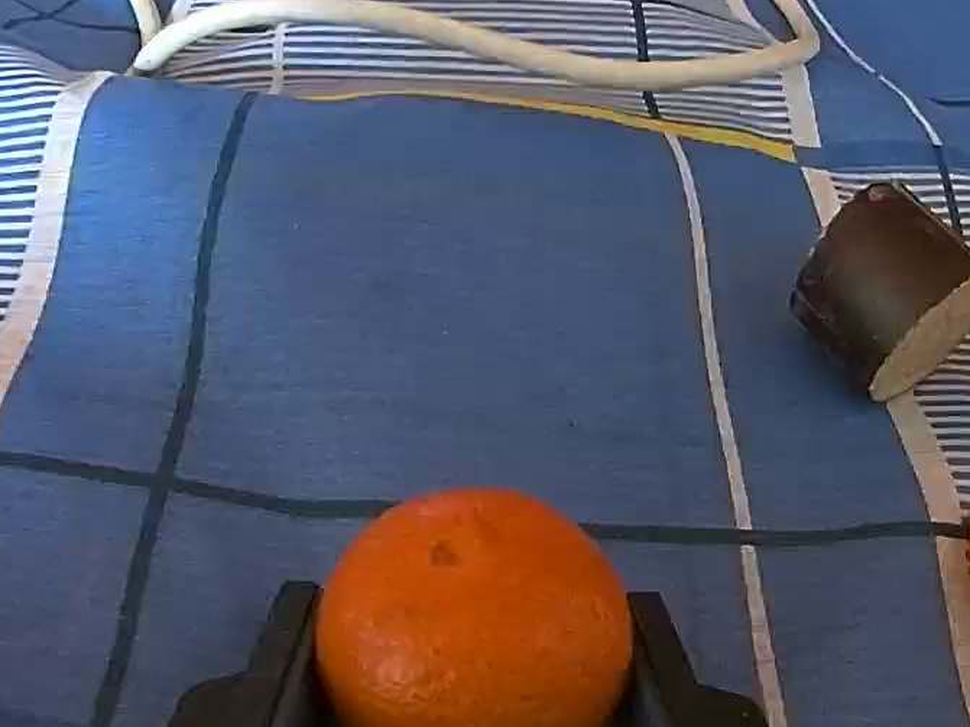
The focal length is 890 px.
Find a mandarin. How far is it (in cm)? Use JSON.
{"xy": [476, 641], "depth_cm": 9.2}
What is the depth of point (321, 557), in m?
0.126
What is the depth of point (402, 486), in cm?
13.5
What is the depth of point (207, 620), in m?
0.117
